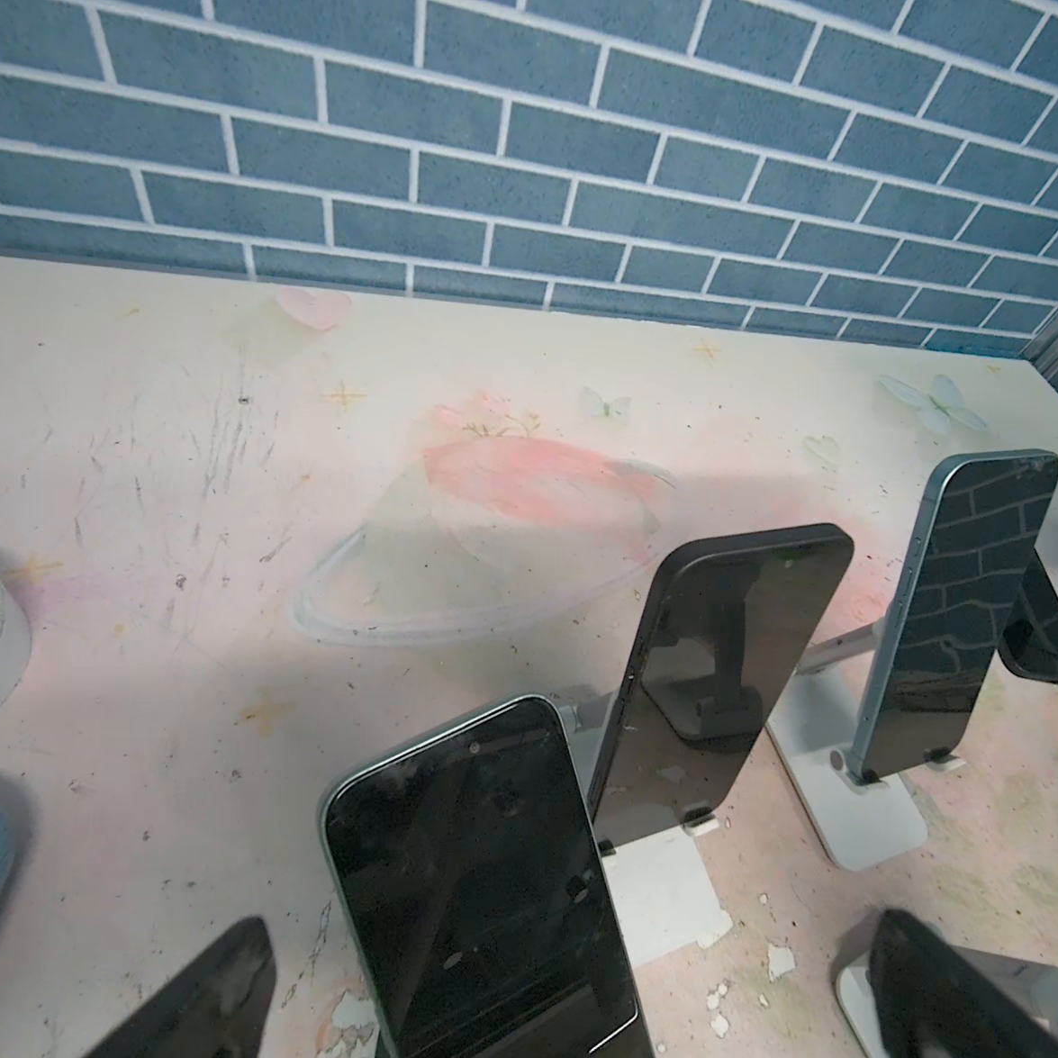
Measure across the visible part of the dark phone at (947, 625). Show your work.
Real size ≈ 14.7 cm
Opposite edges: (902, 769), (1002, 452)
Size in the image = √((1002 - 902)² + (769 - 452)²) = 332 px
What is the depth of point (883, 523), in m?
0.49
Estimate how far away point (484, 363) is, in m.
0.47
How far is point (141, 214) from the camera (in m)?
0.44
